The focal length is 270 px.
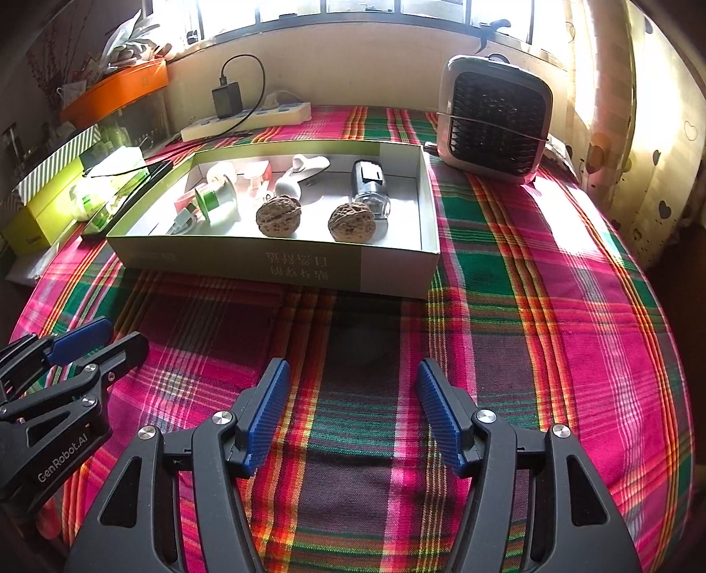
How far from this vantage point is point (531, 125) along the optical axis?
18.0cm

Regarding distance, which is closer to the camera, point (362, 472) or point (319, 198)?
point (362, 472)

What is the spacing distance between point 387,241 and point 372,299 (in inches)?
1.94

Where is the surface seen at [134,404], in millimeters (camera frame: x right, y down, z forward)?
(-123, 62, 108)

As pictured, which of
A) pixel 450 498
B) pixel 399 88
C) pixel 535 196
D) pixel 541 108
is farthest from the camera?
pixel 399 88

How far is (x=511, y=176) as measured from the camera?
23.3 cm

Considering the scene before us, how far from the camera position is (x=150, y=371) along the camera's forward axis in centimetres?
12.2

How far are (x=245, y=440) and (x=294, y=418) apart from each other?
0.156 ft

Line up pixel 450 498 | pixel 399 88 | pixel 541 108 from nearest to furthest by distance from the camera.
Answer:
pixel 450 498
pixel 541 108
pixel 399 88

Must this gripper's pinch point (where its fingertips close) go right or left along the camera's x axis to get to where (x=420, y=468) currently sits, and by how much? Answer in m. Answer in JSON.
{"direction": "right", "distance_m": 0.028}

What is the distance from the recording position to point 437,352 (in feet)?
0.43

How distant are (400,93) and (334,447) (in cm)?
58.1

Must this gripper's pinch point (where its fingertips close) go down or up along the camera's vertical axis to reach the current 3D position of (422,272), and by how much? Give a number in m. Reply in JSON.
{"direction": "up", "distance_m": 0.048}

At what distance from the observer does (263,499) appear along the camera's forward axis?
0.285 feet

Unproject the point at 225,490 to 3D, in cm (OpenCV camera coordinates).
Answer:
(-2.9, 4.5, 4.5)

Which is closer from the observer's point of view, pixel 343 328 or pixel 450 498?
pixel 450 498

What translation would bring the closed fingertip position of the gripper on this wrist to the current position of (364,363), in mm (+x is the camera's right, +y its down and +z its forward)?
(6, -3, -1)

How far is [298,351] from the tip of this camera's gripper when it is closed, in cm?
2.9

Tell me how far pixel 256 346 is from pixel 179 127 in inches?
26.54

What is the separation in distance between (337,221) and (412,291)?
0.06 meters

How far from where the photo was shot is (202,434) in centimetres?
6.3

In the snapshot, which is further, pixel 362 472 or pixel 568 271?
pixel 568 271

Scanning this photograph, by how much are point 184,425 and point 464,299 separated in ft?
0.56

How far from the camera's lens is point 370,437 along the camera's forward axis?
0.11m

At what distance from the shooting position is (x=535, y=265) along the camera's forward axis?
169 mm

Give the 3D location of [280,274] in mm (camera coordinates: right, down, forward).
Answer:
(-40, -12, 151)

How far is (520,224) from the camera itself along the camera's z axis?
7.94 inches
